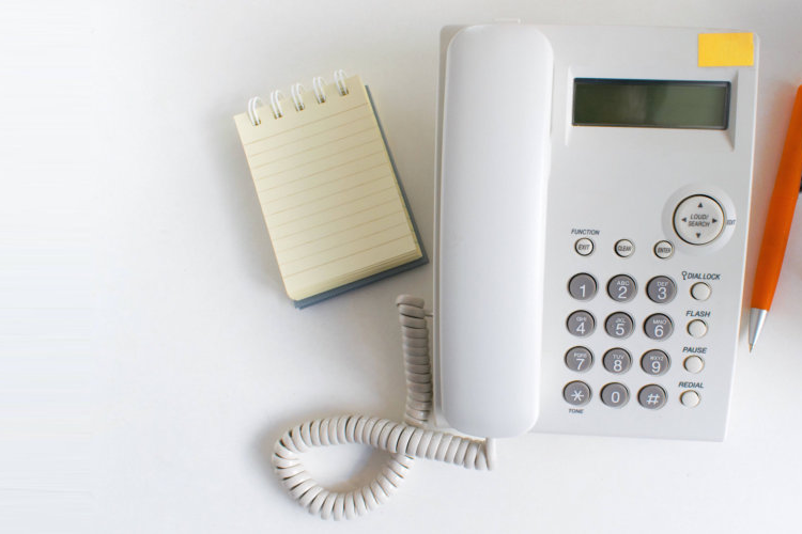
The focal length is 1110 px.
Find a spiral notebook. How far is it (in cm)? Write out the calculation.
Location: (327, 187)
Opposite edges: (294, 84), (357, 286)
Apparent size = √((357 - 294)² + (286 - 84)²) = 212 px
Actual size ≈ 11.5 cm
Distance from the camera = focal length × actual size / apparent size = 1110 × 11.5 / 212 = 60.2 cm
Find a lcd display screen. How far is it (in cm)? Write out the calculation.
Location: (651, 104)
Opposite edges: (573, 101), (729, 106)
Apparent size = √((729 - 573)² + (106 - 101)²) = 156 px
Actual size ≈ 7.5 cm
Distance from the camera = focal length × actual size / apparent size = 1110 × 7.5 / 156 = 53.4 cm
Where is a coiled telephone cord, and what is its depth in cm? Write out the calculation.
Location: (381, 436)
Opposite edges: (303, 506), (430, 391)
Apparent size = √((430 - 303)² + (506 - 391)²) = 171 px
Actual size ≈ 9.4 cm
Distance from the camera = focal length × actual size / apparent size = 1110 × 9.4 / 171 = 61.0 cm
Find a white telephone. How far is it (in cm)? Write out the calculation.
Location: (573, 247)
Opposite edges: (355, 514), (696, 29)
Apparent size = √((696 - 355)² + (514 - 29)²) = 593 px
Actual size ≈ 28.5 cm
Distance from the camera = focal length × actual size / apparent size = 1110 × 28.5 / 593 = 53.3 cm
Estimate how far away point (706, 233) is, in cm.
53.3
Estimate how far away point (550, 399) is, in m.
0.559
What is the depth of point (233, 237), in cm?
62.7
